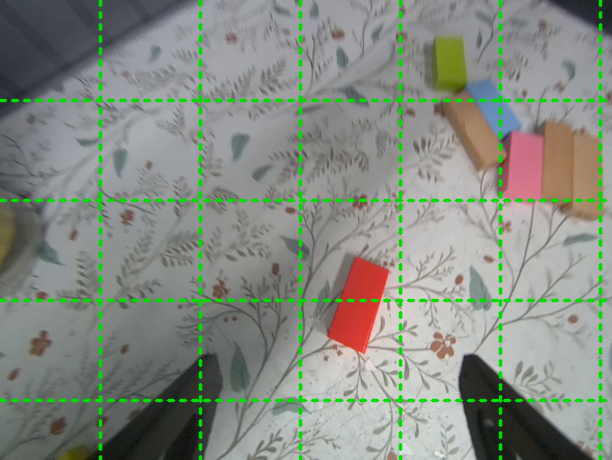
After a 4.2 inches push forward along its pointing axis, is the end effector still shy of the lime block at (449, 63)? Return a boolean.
True
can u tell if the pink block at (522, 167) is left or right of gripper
Right.
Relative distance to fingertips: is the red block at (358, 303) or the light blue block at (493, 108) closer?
The red block.
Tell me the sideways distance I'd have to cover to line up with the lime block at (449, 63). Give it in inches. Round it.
Right: 5 inches.
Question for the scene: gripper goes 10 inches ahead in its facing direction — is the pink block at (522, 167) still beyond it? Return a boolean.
False
